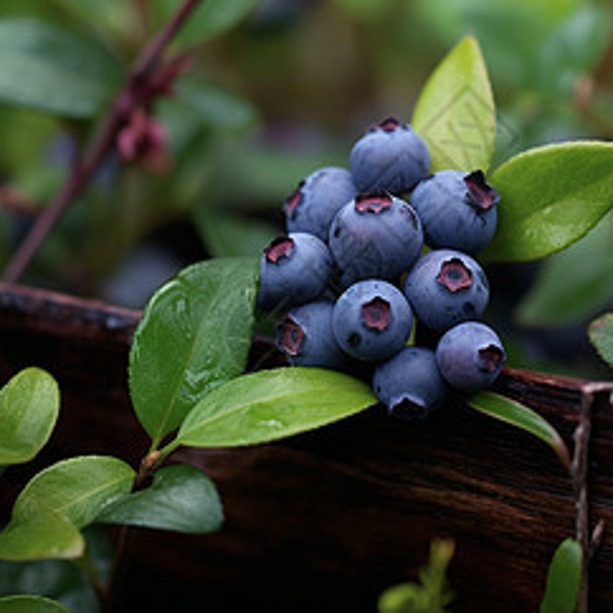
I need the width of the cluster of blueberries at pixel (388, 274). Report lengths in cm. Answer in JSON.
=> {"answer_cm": 3.4}
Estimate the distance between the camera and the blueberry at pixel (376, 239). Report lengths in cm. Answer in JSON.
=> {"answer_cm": 22.0}
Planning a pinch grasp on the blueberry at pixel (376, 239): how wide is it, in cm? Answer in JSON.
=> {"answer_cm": 1.2}
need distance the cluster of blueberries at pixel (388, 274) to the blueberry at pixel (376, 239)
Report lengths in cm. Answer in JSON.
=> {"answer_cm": 0.7}
